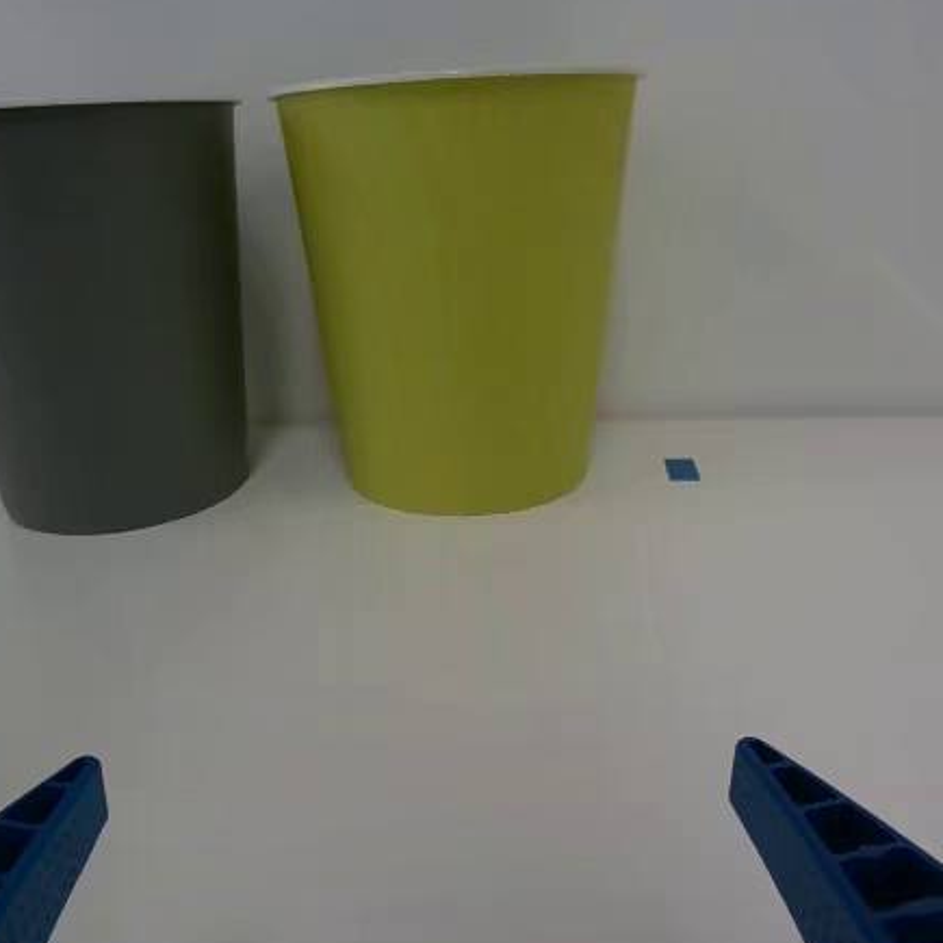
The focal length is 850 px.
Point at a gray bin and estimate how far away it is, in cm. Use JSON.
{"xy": [87, 304], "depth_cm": 43.5}
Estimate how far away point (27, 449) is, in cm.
47.5
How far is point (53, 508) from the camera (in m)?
0.491
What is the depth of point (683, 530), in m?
0.469
